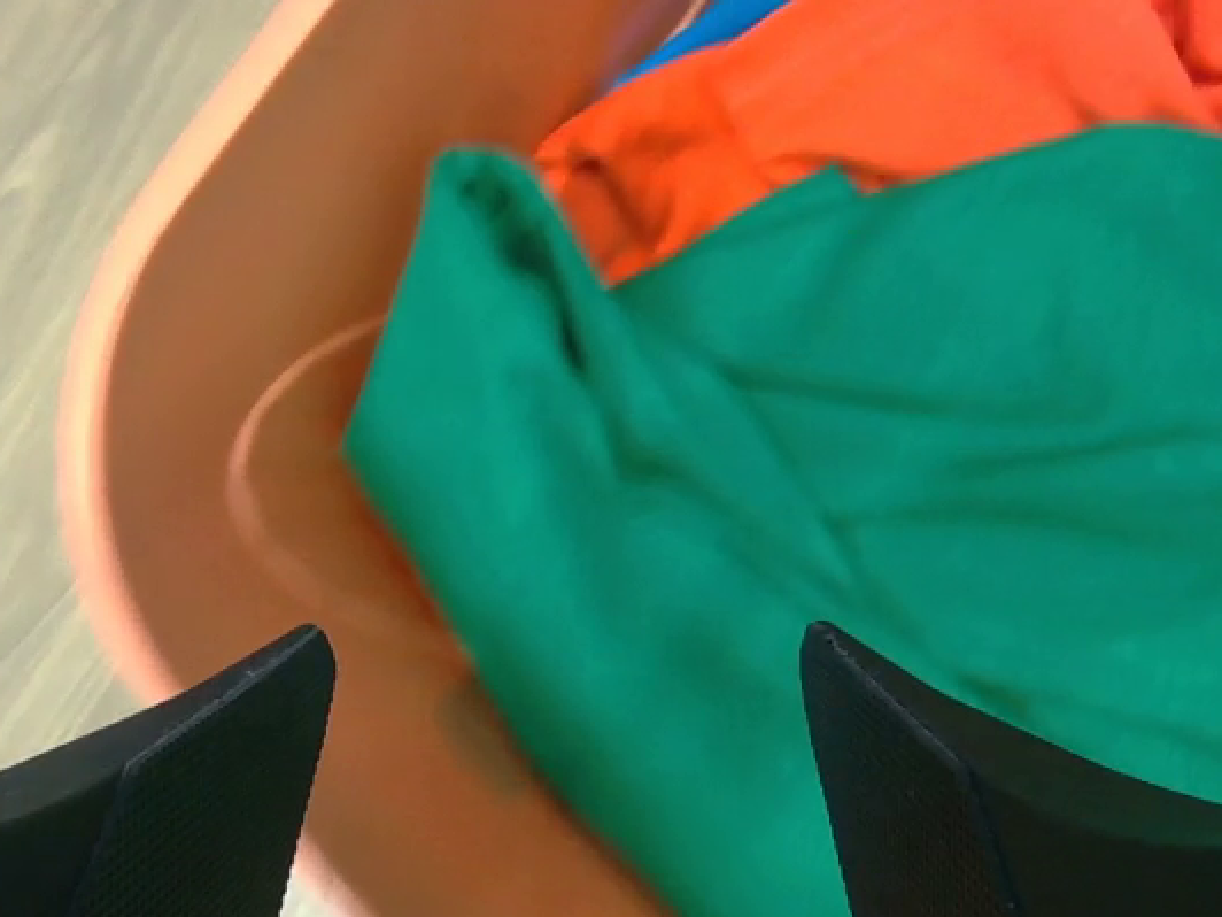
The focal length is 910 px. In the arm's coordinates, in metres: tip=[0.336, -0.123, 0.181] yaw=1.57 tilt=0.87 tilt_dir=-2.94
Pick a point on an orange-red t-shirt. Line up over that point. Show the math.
Orange-red t-shirt: pixel (936, 76)
Going straight down, the gripper lands at: (633, 607)
Gap right in the picture ≈ 0.069 m
Gap up in the picture ≈ 0.119 m
Picture right, in the arm's axes = (cos(yaw), sin(yaw)) = (cos(1.57), sin(1.57)) = (0.001, 1.000)
Picture up, in the arm's axes = (-sin(yaw), cos(yaw)) = (-1.000, 0.001)
Move = gap right × picture right + gap up × picture up = 0.069 × (0.001, 1.000) + 0.119 × (-1.000, 0.001) = (-0.119, 0.069) m
New position = tip + move = (0.336, -0.123) + (-0.119, 0.069) = (0.217, -0.054) m
Length of the move = √((-0.119)² + 0.069²) = 0.138 m
Lined up before the move (within 0.02 m)? 0.138 ≥ 0.02, so no
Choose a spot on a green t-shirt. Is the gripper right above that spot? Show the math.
Green t-shirt: pixel (568, 640)
Going straight down, the gripper lands at: (633, 607)
Gap right in the picture ≈ -0.015 m
Gap up in the picture ≈ -0.007 m
Picture right, in the arm's axes = (cos(yaw), sin(yaw)) = (cos(1.57), sin(1.57)) = (0.001, 1.000)
Picture up, in the arm's axes = (-sin(yaw), cos(yaw)) = (-1.000, 0.001)
Move = gap right × picture right + gap up × picture up = -0.015 × (0.001, 1.000) + (-0.007) × (-1.000, 0.001) = (0.007, -0.015) m
New position = tip + move = (0.336, -0.123) + (0.007, -0.015) = (0.343, -0.138) m
Length of the move = √(0.007² + (-0.015)²) = 0.017 m
Lined up (within 0.02 m)? 0.017 < 0.02, so yes
